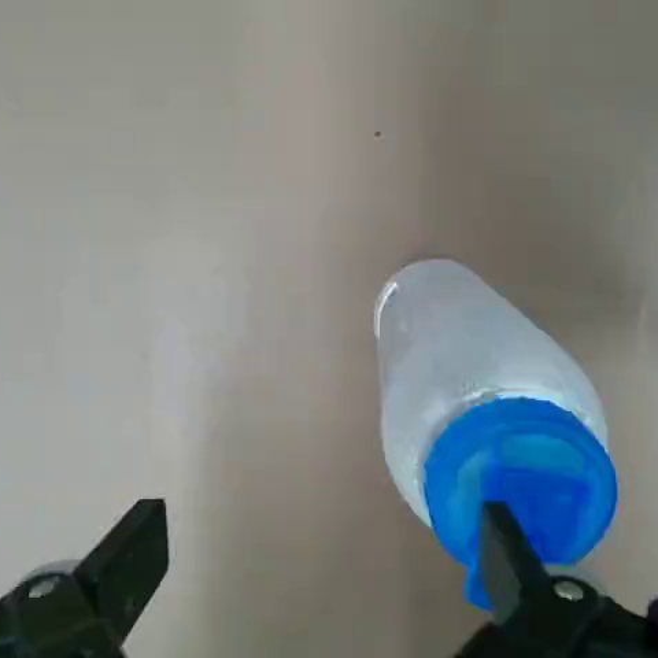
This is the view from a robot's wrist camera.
Euclidean distance to the blue cap near (521, 453) from fingertips (inches)	2.3
the blue-capped bottle near (494, 417) from fingertips, gripper axes (inches; use signs: + is left and up and forward)	(-1.9, 1.1, 0.0)
